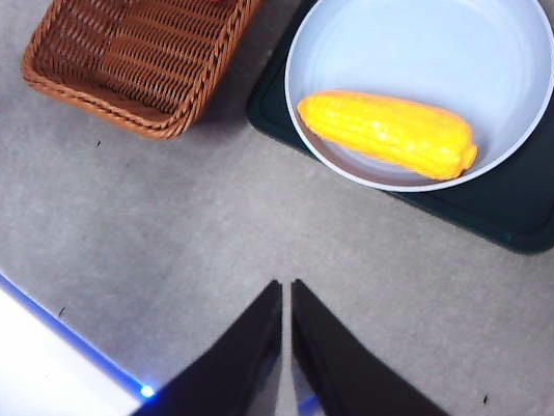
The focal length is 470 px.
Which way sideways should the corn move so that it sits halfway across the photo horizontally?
left
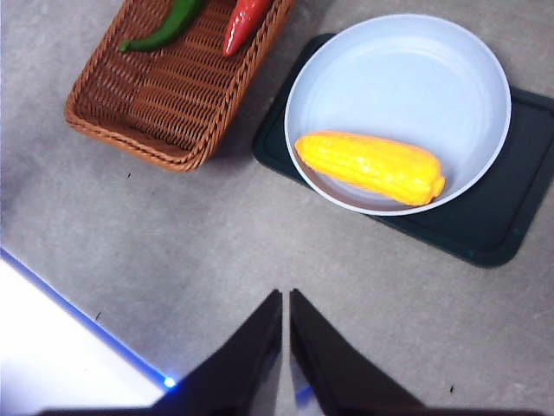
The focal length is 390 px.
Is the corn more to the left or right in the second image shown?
right
